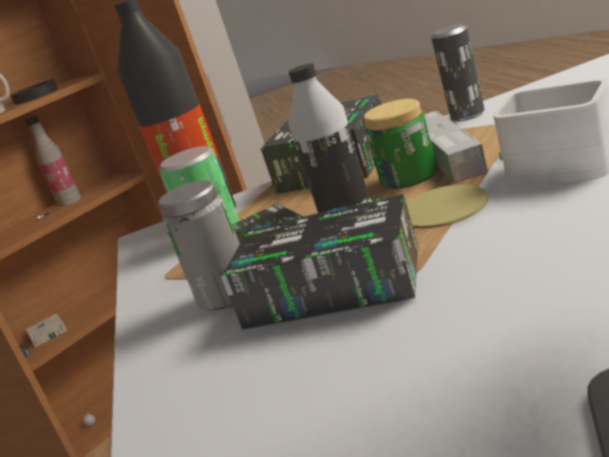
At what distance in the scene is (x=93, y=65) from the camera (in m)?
1.820

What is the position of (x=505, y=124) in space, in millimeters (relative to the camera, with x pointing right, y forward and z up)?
(218, 796, 113)

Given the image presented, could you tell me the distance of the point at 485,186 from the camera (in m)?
0.850

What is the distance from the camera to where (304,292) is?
26.74 inches

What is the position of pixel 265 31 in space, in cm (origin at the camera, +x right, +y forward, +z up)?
(-31.2, 579.8, 155.4)

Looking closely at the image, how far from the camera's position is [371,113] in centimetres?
91.6

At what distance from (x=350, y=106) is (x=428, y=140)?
0.204 meters

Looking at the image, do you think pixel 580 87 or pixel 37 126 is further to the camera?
pixel 37 126

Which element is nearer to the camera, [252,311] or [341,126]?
[252,311]

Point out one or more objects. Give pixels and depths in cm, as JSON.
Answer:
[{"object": "box", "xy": [455, 149], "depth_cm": 87.5}]

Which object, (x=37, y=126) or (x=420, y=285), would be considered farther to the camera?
(x=37, y=126)

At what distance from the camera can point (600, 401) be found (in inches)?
18.16

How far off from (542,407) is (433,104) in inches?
134.19

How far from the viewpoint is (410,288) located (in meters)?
0.659

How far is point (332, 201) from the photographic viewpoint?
85.2cm

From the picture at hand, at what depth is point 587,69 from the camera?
113.9 cm

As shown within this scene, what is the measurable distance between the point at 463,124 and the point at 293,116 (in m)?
0.354

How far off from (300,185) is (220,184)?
0.132m
